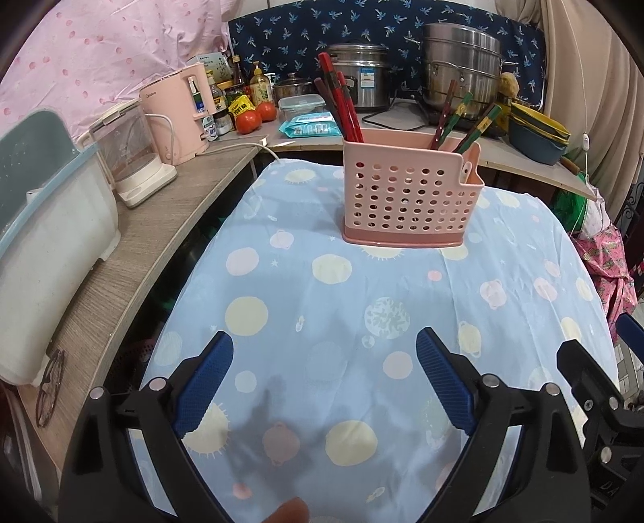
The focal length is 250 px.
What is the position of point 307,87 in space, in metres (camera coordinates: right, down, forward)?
(-0.061, -0.702, 0.826)

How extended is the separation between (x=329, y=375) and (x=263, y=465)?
4.45 inches

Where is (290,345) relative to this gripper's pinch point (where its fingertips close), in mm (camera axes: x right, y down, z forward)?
(-34, 54, 116)

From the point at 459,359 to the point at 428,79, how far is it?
0.848 meters

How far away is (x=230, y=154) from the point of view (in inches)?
20.06

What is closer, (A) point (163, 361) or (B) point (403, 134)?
(A) point (163, 361)

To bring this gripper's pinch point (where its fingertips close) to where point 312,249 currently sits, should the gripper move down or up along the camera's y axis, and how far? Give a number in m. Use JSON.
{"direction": "up", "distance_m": 0.050}

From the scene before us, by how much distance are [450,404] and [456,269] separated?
0.266m

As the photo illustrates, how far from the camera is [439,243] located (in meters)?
0.328

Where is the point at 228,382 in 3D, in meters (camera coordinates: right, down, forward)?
(-0.098, 0.126, 0.221)

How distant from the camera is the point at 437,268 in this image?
0.986 ft

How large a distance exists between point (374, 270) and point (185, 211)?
31.2 centimetres

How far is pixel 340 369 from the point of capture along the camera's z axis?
0.227m

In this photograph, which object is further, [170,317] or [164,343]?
[170,317]

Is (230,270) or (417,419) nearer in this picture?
(417,419)

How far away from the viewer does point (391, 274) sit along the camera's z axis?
0.978ft

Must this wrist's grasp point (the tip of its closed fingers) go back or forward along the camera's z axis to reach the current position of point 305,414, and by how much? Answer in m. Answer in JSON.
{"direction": "forward", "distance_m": 0.068}

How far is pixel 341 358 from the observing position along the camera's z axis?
0.771ft

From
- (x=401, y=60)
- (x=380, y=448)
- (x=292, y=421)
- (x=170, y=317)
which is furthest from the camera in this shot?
(x=401, y=60)

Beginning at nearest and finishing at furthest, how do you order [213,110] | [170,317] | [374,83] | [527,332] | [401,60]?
[527,332]
[170,317]
[213,110]
[374,83]
[401,60]

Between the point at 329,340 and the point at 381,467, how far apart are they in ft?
0.470

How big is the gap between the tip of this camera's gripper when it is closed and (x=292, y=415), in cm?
13.2

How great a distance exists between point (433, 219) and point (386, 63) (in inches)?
27.95

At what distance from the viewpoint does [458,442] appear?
0.160 m

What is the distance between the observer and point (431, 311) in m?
0.260

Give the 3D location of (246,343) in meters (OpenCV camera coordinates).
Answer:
(-0.083, 0.090, 0.250)

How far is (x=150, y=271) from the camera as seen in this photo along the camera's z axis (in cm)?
27.4
